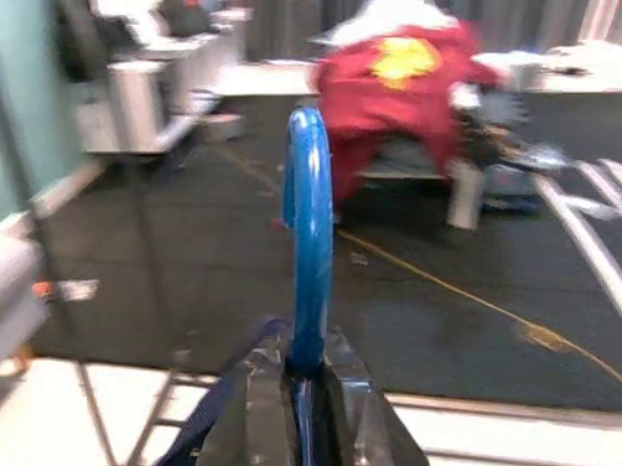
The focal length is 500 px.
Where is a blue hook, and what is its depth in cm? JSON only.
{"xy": [307, 185], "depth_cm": 7.7}
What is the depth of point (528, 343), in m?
1.201
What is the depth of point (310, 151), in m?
0.078
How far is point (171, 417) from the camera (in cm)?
107.9
